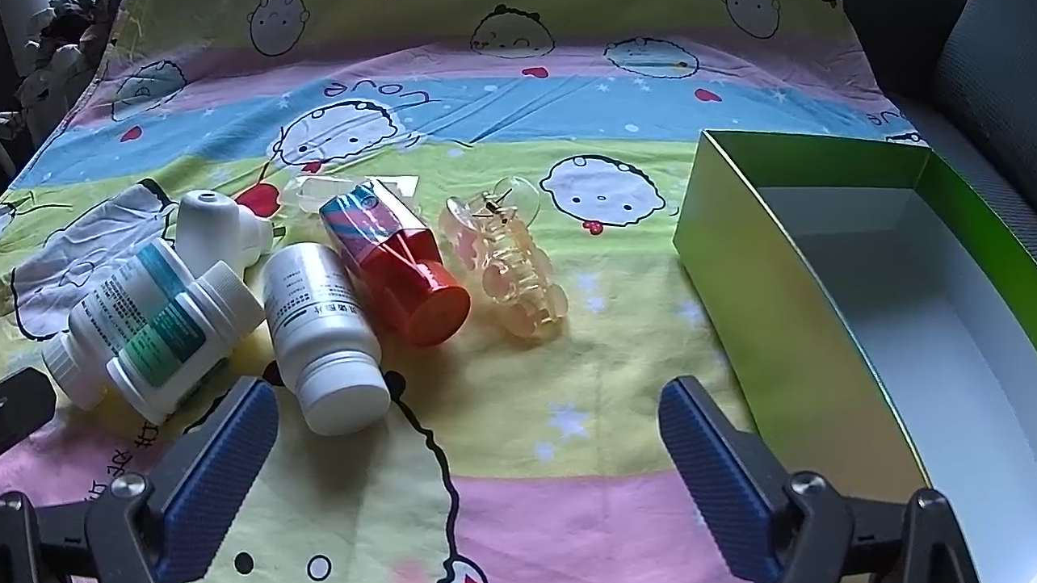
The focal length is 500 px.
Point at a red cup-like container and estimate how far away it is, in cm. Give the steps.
Location: (401, 266)
Edge pixels: (362, 285), (436, 241)
Span in pixels = √((436 − 362)² + (285 − 241)²) = 86 px
Physical span ≈ 3.8 cm
Depth = focal length × physical span ÷ span in pixels = 500 × 3.8 ÷ 86 = 22.1 cm
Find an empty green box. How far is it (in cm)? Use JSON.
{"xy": [877, 315], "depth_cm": 21.4}
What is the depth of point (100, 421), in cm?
19.1
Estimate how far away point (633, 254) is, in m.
0.266
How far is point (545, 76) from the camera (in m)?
0.445
